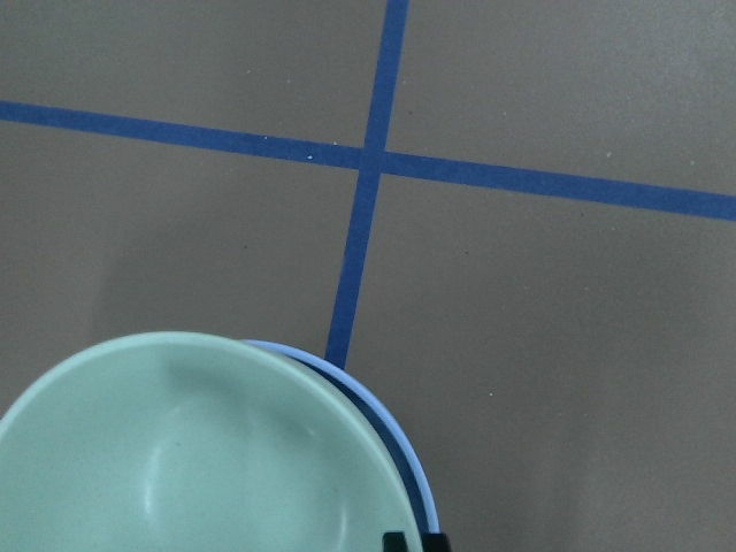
[INFO] depth of the spot at (x=37, y=462): 177 mm.
[INFO] sensor-to-spot at (x=286, y=391) distance: 185 mm.
[INFO] the spot at (x=297, y=50) depth estimate: 247 mm.
[INFO] estimated depth of the spot at (x=722, y=340): 209 mm.
